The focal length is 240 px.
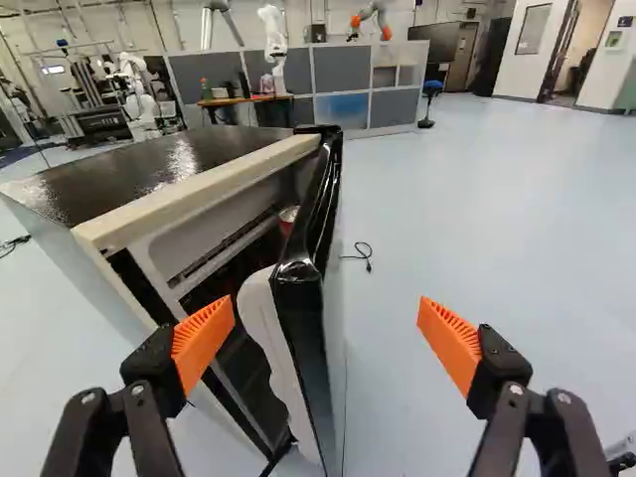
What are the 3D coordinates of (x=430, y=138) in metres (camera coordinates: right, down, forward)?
(1.596, -1.730, 3.682)

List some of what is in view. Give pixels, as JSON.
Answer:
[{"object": "red can", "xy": [289, 215]}]

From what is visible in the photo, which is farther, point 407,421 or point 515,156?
point 515,156

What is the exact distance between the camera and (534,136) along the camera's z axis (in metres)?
3.541

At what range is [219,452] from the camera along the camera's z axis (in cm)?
70.2

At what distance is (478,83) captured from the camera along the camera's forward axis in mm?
6536

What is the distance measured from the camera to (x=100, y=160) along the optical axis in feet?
1.381

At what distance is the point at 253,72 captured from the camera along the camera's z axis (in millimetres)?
2850

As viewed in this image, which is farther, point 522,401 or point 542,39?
point 542,39

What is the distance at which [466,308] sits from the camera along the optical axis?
110.3 centimetres

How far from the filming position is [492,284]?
3.980 ft

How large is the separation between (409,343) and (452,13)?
923.9 cm

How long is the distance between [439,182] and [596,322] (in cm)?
162.5

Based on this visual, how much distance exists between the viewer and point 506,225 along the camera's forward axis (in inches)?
65.30

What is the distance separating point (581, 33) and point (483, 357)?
26.778ft

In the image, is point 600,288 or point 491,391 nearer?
point 491,391

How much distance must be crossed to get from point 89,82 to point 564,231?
7.407m

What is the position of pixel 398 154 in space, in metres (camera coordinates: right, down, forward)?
(0.922, -1.240, 3.091)
